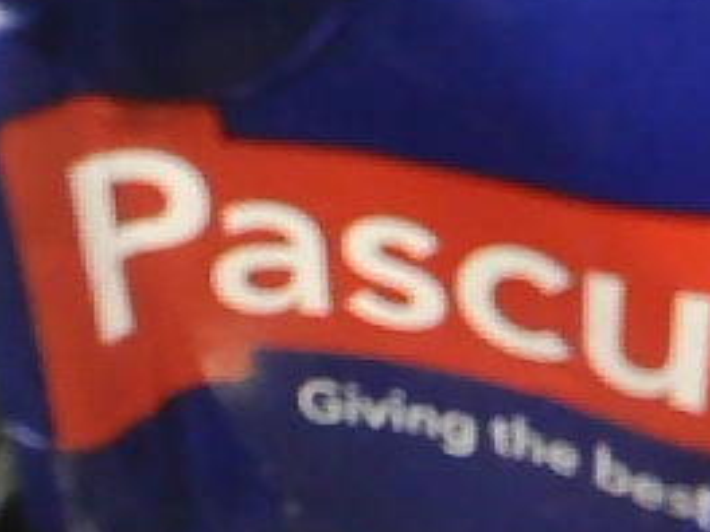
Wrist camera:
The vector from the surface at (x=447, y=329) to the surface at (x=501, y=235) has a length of 7 millimetres.
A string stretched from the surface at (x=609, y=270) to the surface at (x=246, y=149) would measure 18 millimetres.
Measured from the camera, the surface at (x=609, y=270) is 63 millimetres away.
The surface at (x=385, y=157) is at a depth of 62 millimetres.
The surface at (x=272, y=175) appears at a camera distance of 64 millimetres.
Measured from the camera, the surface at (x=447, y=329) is 67 millimetres away.
